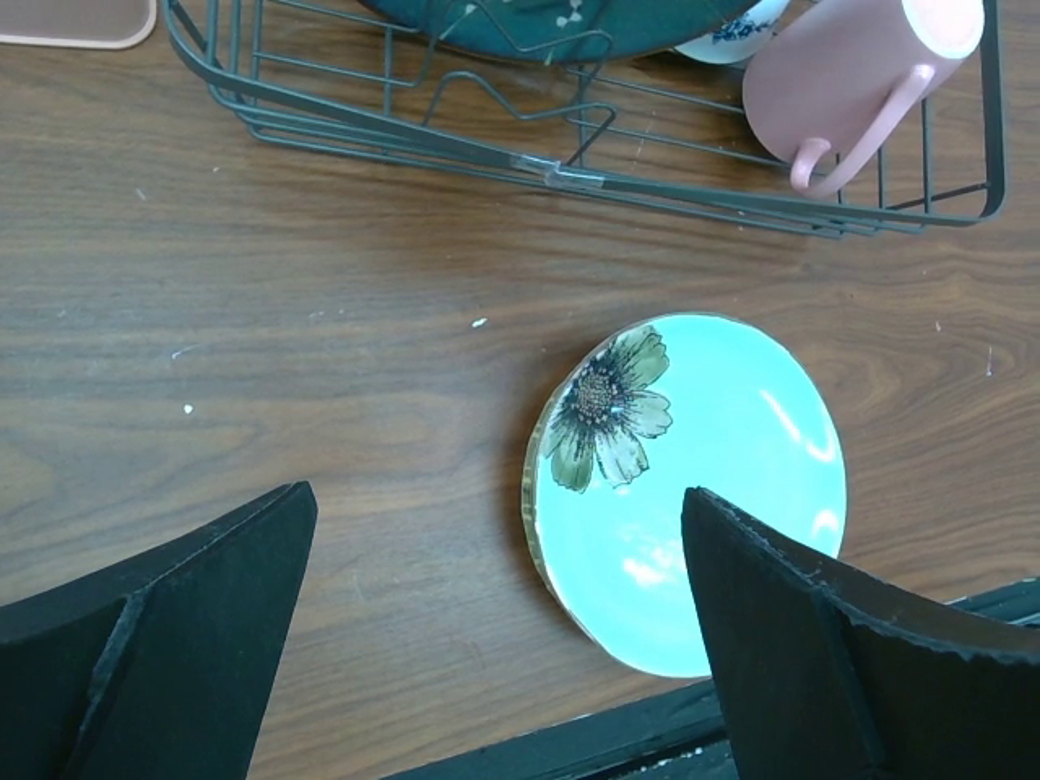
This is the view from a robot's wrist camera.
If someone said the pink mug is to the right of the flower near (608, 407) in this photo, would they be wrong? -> No
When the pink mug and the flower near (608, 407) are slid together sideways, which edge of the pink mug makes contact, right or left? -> Left
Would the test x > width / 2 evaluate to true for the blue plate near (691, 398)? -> Yes
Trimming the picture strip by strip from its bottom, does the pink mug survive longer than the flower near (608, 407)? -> Yes
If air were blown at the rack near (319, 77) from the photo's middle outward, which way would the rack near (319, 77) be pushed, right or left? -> Left
